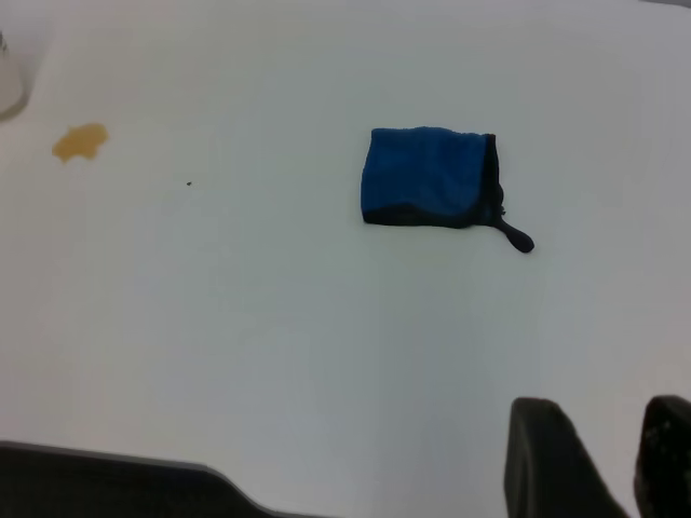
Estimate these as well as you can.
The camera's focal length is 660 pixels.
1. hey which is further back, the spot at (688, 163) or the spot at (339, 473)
the spot at (688, 163)
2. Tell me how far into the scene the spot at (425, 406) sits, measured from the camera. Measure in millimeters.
approximately 488 mm
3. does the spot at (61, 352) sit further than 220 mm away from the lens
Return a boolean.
true
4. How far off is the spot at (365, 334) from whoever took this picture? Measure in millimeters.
approximately 519 mm
